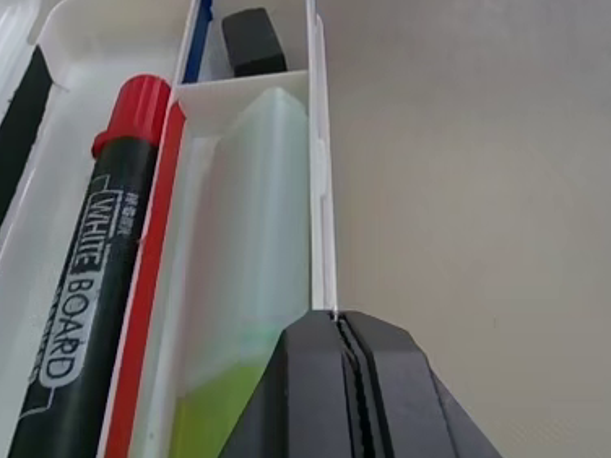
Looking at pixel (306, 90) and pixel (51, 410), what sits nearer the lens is pixel (51, 410).
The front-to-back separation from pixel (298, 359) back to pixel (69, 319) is 0.05 m.
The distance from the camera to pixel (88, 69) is 0.20 m.
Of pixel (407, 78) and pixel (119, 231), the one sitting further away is pixel (407, 78).
